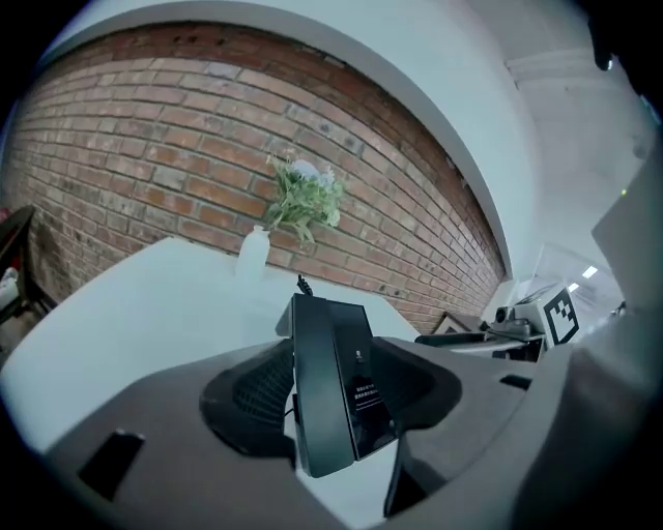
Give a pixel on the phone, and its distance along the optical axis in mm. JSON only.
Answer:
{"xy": [365, 371], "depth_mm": 167}

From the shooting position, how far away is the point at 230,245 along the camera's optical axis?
1.334ft

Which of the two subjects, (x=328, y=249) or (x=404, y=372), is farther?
(x=328, y=249)

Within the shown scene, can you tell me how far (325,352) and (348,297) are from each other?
37.4 cm

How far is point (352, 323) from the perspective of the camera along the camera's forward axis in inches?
8.22

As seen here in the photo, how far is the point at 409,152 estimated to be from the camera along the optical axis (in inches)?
18.59

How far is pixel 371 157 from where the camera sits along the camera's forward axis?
443mm

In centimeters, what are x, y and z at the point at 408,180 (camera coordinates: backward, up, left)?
(-51.5, 31.6, -28.5)

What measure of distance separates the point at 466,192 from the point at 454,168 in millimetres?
177

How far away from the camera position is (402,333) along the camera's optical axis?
43.9 cm

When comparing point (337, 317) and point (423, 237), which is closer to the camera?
point (337, 317)

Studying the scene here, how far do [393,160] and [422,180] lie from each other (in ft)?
0.531

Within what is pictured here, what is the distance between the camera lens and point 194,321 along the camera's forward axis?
0.585ft

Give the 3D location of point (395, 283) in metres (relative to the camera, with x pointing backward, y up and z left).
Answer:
(-0.685, -0.086, -0.285)

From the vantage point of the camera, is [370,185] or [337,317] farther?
[370,185]

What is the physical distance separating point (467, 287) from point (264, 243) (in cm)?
145.0

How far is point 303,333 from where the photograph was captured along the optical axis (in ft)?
0.516

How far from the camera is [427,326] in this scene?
995 mm
